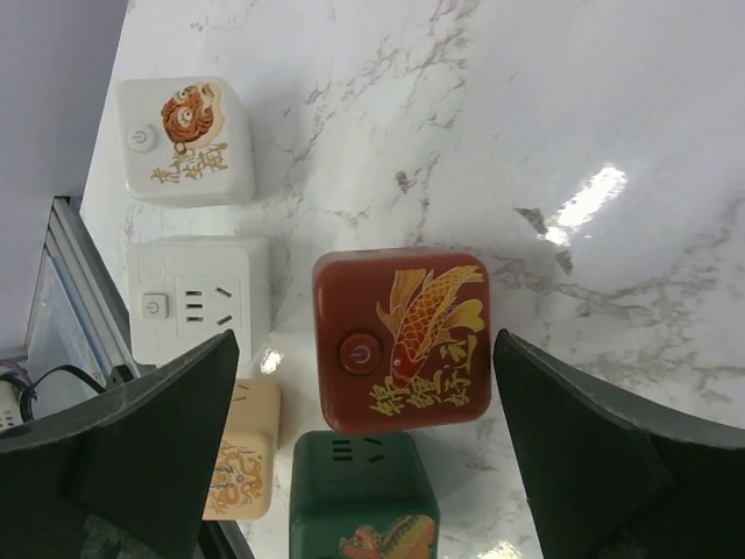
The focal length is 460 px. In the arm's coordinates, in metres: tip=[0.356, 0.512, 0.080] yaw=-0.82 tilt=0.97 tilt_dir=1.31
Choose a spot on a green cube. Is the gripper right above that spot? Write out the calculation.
Green cube: pixel (363, 503)
Spot straight below the gripper: (364, 344)
Gap right in the picture ~ -0.008 m
Gap up in the picture ~ -0.063 m
Picture right, in the arm's axes = (cos(yaw), sin(yaw)) = (cos(-0.82), sin(-0.82)) = (0.682, -0.731)
Picture up, in the arm's axes = (-sin(yaw), cos(yaw)) = (0.731, 0.682)
Move = gap right * picture right + gap up * picture up = -0.008 * (0.682, -0.731) + (-0.063) * (0.731, 0.682) = (-0.052, -0.037) m
Goal = tip + move = (0.356, 0.512) + (-0.052, -0.037) = (0.304, 0.475) m
Length of the move = sqrt((-0.052)**2 + (-0.037)**2) = 0.064 m
Lined up (within 0.02 m)? 0.064 >= 0.02, so no
